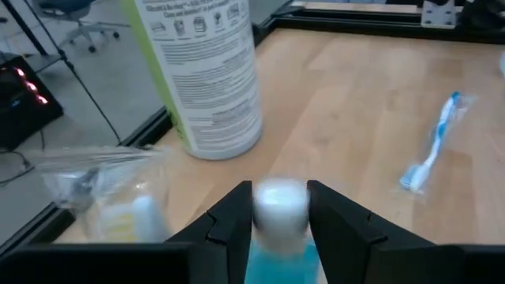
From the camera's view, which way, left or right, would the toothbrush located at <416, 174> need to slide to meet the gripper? left
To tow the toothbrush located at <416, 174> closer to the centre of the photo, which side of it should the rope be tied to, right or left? left
